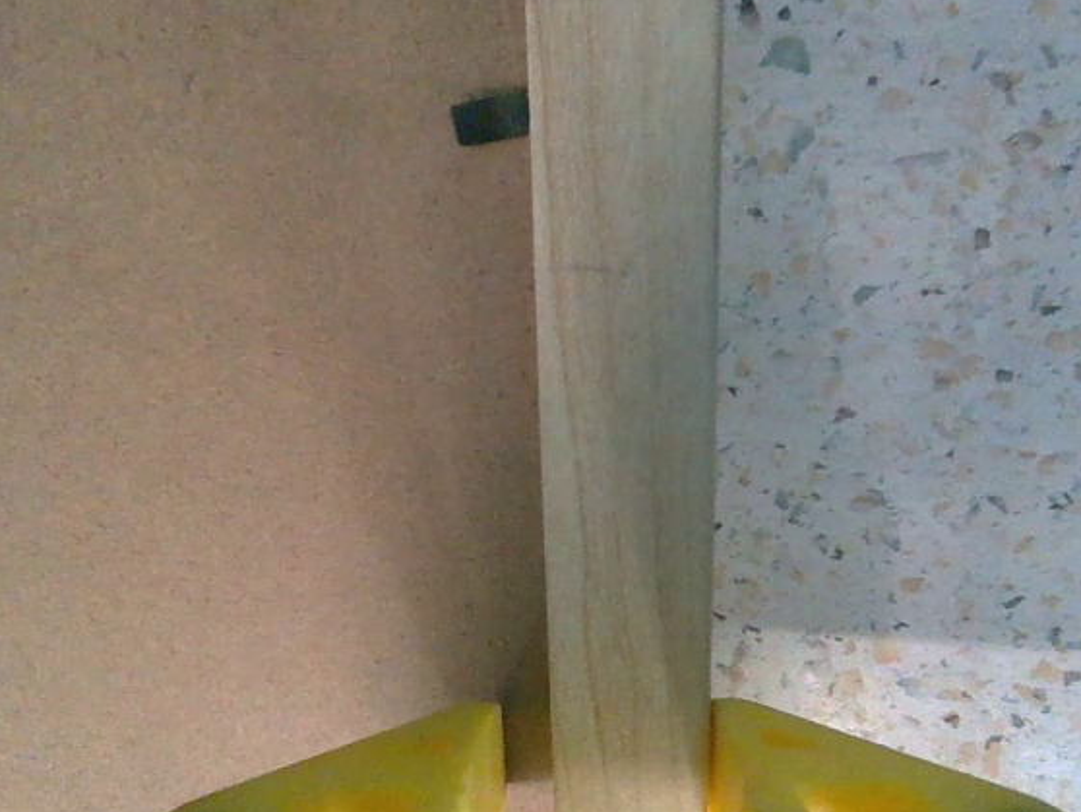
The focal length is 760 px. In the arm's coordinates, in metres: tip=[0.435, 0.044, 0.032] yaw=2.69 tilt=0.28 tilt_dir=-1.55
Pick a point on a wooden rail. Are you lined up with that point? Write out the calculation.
Wooden rail: at (626, 469)
Spot straight below the gripper: (601, 739)
Error right in the image ≈ 0.003 m
Error up in the image ≈ 0.035 m
Image right, in the arm's axes = (cos(yaw), sin(yaw)) = (cos(2.69), sin(2.69)) = (-0.900, 0.436)
Image up, in the arm's axes = (-sin(yaw), cos(yaw)) = (-0.436, -0.900)
Move = error right · image right + error up · image up = 0.003 · (-0.900, 0.436) + 0.035 · (-0.436, -0.900) = (-0.018, -0.030) m
Target = tip + move = (0.435, 0.044) + (-0.018, -0.030) = (0.417, 0.014) m
Length of the move = √((-0.018)² + (-0.030)²) = 0.035 m
Lined up (within 0.02 m)? 0.035 ≥ 0.02, so no
